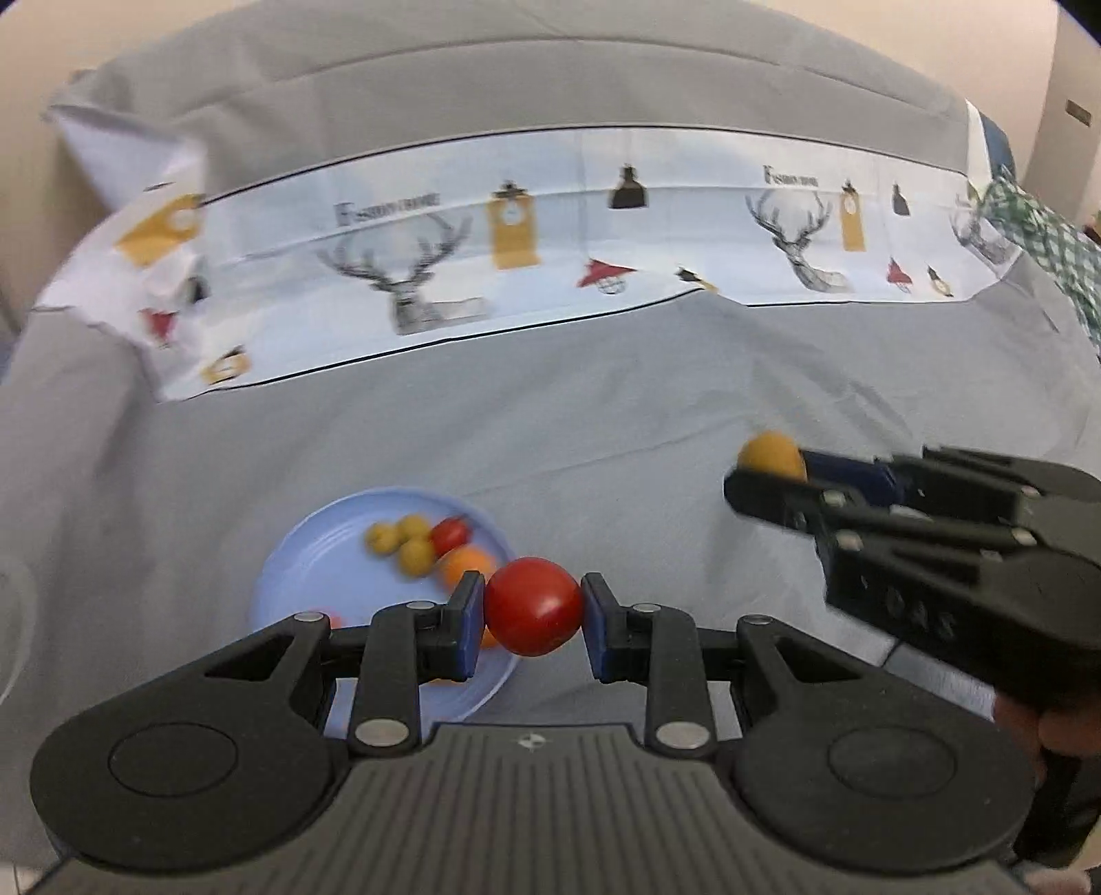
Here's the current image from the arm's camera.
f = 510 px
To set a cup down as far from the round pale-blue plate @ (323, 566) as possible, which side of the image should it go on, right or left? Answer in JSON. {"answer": "right"}
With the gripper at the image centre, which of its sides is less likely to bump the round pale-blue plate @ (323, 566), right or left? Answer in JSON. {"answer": "right"}
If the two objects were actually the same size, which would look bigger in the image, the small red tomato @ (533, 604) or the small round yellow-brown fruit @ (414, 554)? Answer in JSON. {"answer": "the small red tomato"}
